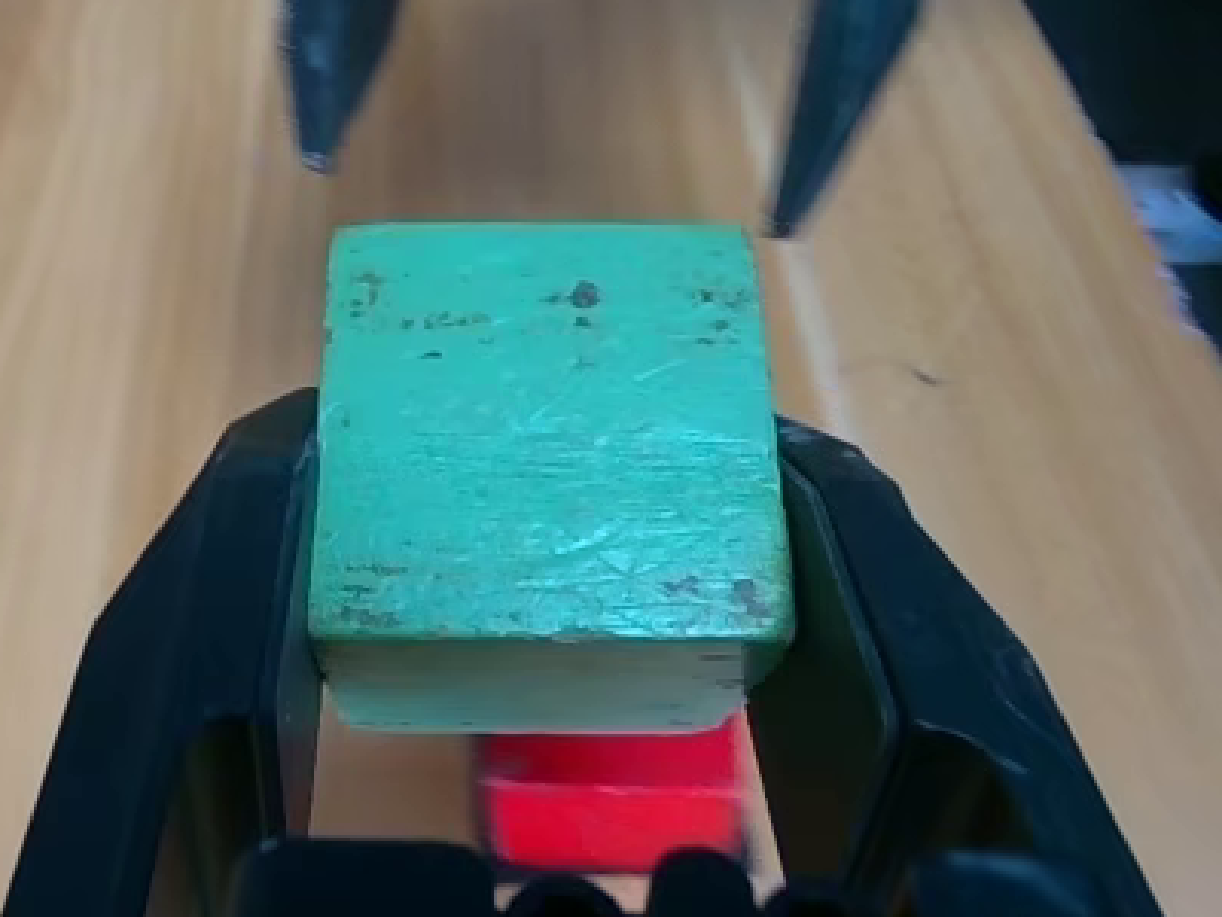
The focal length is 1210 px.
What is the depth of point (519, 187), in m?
0.34
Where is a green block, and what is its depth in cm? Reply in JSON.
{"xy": [553, 528], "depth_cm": 10.7}
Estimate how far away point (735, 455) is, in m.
0.11
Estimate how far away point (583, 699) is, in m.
0.12
